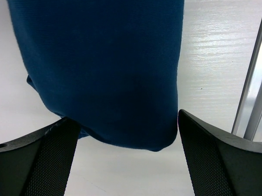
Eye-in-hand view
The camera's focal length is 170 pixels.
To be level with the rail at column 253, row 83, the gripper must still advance 0.018 m.
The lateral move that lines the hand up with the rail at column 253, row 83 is 0.109 m to the right.
